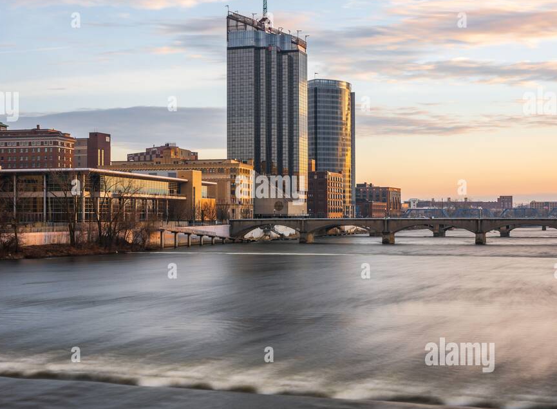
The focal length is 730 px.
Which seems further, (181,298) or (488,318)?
(181,298)

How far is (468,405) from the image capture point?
18.8m

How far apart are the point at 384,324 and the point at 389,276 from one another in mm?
30468

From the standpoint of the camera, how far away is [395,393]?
20.4 m

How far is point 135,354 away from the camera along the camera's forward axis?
26.9m

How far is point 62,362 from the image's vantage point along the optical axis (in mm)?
24989

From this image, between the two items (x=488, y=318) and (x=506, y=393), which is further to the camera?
(x=488, y=318)

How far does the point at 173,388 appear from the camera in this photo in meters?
21.1

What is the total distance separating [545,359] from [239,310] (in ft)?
63.8

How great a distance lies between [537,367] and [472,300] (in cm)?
2187

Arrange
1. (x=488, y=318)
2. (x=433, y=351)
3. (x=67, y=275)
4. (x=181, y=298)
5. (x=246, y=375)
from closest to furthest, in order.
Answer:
(x=246, y=375) → (x=433, y=351) → (x=488, y=318) → (x=181, y=298) → (x=67, y=275)

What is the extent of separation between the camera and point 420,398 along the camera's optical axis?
19.7m

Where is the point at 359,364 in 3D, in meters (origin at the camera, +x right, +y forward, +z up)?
(2.77, 24.98, -5.47)

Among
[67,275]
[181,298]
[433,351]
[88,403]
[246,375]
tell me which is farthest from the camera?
[67,275]

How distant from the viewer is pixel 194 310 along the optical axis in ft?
136

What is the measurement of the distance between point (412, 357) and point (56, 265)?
188 feet

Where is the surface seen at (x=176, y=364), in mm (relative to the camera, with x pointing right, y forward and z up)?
(-3489, 24847, -5477)

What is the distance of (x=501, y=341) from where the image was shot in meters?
29.8

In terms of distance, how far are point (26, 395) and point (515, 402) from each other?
13086 millimetres

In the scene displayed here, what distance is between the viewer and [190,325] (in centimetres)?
3526

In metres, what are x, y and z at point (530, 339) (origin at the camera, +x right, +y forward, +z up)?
(10.48, 30.47, -5.60)

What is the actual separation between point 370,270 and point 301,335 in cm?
4247

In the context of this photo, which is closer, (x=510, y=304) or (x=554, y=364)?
(x=554, y=364)
